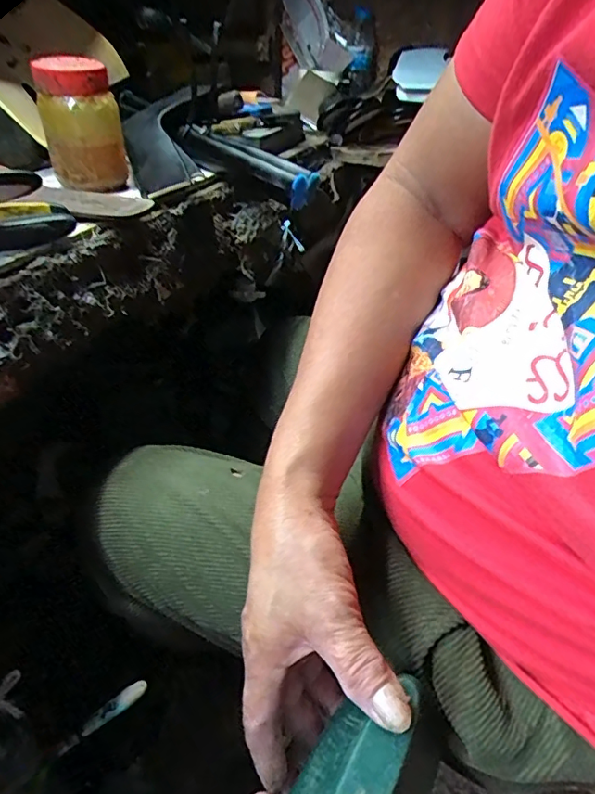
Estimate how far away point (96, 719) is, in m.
0.469
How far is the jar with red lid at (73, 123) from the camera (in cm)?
52.5
